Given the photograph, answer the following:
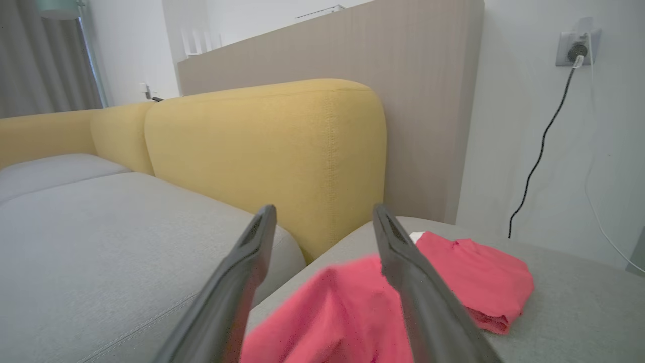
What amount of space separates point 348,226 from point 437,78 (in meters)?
0.449

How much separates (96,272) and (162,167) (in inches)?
32.86

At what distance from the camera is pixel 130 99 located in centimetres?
195.8

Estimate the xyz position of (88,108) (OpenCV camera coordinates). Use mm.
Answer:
(-2415, -872, 2436)

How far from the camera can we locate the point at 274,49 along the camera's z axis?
3.049 feet

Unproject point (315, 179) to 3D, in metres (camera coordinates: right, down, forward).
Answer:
(-0.018, -0.031, 0.581)

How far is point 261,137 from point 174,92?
119.5 centimetres

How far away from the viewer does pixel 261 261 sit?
81 millimetres

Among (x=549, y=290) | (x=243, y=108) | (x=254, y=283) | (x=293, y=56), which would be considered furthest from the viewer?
(x=293, y=56)

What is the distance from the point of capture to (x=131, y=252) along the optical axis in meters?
0.467

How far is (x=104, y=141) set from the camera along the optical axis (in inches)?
63.81

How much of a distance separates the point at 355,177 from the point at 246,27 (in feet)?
4.021

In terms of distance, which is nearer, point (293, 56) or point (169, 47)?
point (293, 56)

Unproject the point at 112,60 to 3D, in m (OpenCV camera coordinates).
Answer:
(-1.752, -1.100, 1.967)

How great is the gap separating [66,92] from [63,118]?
0.840 m

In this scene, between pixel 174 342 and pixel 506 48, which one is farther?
pixel 506 48

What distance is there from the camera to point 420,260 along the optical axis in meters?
0.076

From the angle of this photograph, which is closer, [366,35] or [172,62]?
[366,35]

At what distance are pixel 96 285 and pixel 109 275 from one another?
23 millimetres

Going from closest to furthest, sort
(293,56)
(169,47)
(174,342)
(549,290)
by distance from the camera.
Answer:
1. (174,342)
2. (549,290)
3. (293,56)
4. (169,47)

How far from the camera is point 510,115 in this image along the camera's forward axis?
77.6 centimetres

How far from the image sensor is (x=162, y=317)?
1.202ft

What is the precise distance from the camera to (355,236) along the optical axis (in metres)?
0.515
